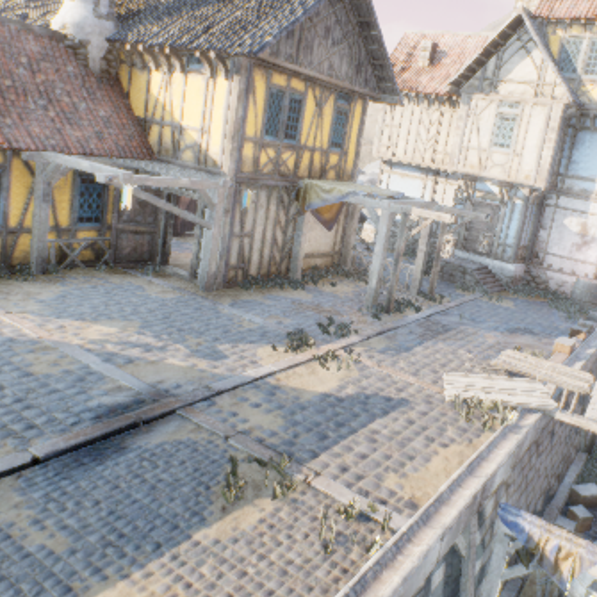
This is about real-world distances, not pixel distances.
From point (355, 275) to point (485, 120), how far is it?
8.14 meters

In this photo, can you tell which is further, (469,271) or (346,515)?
(469,271)

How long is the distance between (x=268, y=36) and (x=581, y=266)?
14.0 meters

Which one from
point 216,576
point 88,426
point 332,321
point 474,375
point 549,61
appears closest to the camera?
point 216,576

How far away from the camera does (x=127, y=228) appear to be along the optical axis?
15.9 m

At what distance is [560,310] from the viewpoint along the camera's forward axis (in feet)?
61.3

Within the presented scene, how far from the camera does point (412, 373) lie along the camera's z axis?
37.7ft

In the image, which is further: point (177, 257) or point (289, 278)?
point (177, 257)

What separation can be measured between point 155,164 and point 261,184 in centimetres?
266

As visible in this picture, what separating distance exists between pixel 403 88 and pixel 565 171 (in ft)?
26.0

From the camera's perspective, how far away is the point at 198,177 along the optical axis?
13748 millimetres

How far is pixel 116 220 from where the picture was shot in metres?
15.7

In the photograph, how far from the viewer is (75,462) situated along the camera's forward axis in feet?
24.6

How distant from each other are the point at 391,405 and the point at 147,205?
928 cm

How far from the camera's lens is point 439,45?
2430 centimetres

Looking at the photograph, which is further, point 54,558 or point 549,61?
point 549,61

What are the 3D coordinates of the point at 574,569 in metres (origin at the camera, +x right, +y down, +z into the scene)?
(3.58, 3.47, 7.11)

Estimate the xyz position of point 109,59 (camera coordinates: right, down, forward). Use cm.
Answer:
(-501, -658, 1611)

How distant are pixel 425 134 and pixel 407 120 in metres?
1.15

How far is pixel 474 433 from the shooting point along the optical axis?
30.4 feet

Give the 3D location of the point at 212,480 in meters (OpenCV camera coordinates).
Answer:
(-0.98, 2.21, 7.41)

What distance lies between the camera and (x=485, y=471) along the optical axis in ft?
26.5

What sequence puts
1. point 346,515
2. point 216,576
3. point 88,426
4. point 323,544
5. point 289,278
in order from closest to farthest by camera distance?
point 216,576, point 323,544, point 346,515, point 88,426, point 289,278
